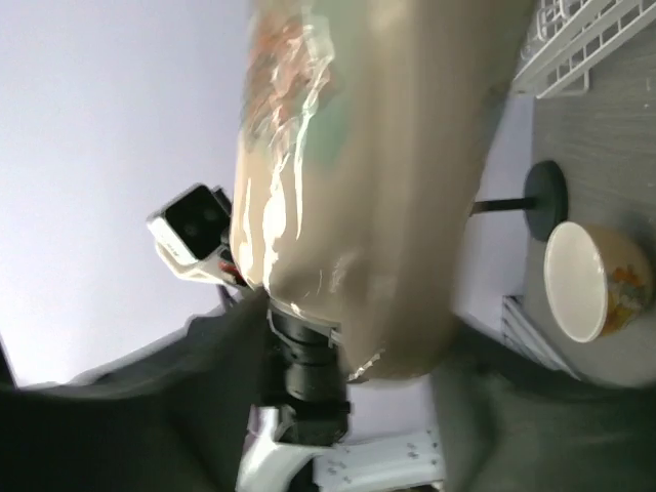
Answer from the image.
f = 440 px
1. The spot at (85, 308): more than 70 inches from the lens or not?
nope
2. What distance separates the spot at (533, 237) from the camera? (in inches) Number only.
23.7
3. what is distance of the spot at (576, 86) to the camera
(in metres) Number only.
0.478
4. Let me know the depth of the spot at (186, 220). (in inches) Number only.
11.3
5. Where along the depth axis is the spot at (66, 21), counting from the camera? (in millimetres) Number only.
663
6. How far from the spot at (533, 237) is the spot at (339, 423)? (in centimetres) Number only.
40.4
